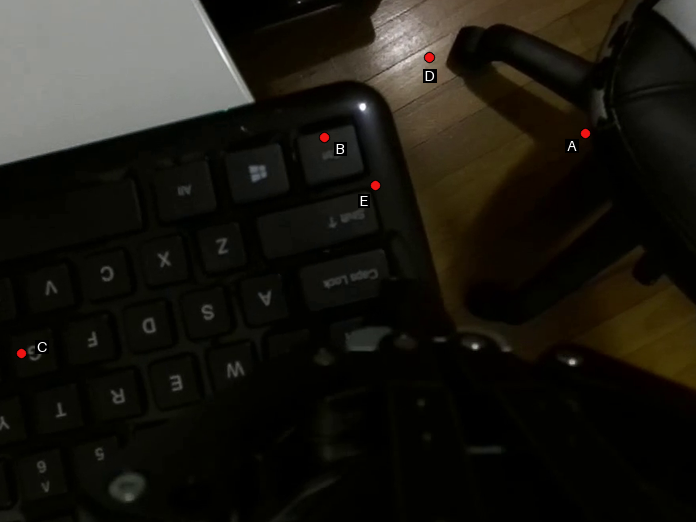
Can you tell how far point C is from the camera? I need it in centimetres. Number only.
17.7

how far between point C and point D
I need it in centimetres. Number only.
87.6

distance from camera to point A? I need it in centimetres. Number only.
96.6

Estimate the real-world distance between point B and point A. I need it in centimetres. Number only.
88.4

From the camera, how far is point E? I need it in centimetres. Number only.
18.7

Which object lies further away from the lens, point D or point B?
point D

